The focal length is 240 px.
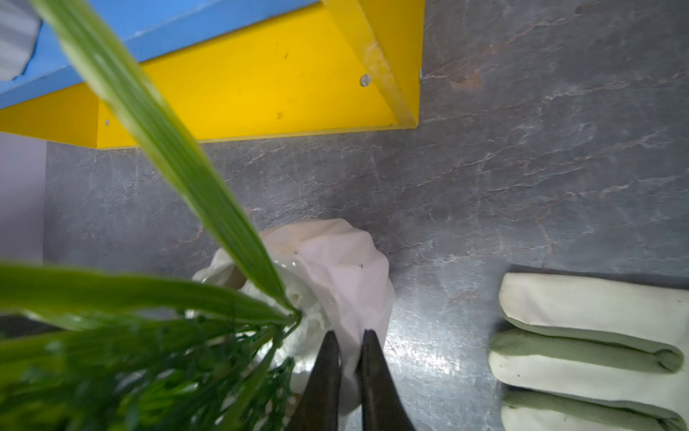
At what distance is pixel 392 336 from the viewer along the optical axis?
7.80 inches

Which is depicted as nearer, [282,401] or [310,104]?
[282,401]

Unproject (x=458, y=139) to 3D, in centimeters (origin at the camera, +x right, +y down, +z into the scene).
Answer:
(8.3, -4.8, 18.0)

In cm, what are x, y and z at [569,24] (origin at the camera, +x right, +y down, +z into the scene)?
(14.2, -11.0, 15.4)

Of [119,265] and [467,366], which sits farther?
[119,265]

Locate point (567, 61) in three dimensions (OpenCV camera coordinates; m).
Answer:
(0.141, -0.088, 0.154)

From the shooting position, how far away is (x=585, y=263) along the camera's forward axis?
0.15 meters

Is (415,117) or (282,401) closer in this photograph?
(282,401)

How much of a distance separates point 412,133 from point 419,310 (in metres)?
0.13

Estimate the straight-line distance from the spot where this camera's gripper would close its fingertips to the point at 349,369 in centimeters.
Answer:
0.9

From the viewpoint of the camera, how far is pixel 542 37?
0.16 meters

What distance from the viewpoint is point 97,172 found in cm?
40.7

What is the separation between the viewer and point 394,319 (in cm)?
19.8

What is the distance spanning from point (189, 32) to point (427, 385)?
9.69 inches

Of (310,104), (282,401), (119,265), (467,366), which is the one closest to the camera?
(282,401)

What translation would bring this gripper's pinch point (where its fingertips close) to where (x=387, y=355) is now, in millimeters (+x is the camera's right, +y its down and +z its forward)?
(33, 62, 105)

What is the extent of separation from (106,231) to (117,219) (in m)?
0.04

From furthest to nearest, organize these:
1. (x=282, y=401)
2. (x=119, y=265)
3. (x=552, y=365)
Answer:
(x=119, y=265) → (x=552, y=365) → (x=282, y=401)

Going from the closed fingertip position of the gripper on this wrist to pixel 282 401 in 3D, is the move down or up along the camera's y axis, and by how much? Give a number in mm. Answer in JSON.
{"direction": "down", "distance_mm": 19}

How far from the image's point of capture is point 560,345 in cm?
14.5

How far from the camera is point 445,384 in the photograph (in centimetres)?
18.2

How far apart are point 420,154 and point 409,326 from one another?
128mm

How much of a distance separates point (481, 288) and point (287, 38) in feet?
0.86

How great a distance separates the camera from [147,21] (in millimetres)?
95

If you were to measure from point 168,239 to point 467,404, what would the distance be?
1.221 feet

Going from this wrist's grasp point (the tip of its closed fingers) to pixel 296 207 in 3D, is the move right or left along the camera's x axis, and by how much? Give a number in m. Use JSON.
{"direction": "left", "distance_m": 0.050}

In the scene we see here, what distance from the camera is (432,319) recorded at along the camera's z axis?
186 millimetres
